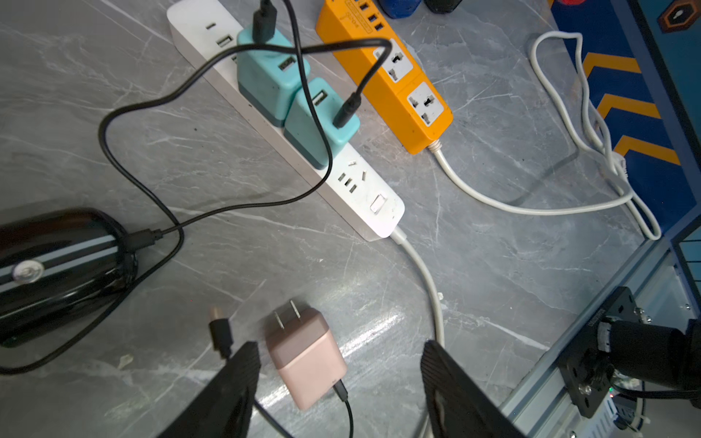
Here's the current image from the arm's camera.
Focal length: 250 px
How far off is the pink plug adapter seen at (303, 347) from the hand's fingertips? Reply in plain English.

Something like 8.0 centimeters.

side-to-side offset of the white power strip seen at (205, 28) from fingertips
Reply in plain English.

9.9 centimeters left, approximately.

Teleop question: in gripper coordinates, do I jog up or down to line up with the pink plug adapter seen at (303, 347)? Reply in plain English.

Move down.

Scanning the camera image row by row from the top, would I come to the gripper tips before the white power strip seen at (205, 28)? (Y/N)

N.

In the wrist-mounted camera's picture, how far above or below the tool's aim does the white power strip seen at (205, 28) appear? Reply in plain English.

I'd say 12.1 centimeters up.

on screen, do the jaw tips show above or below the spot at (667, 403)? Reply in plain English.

In the camera image, the jaw tips are above the spot at (667, 403).

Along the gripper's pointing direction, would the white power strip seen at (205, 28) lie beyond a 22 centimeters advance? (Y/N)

N

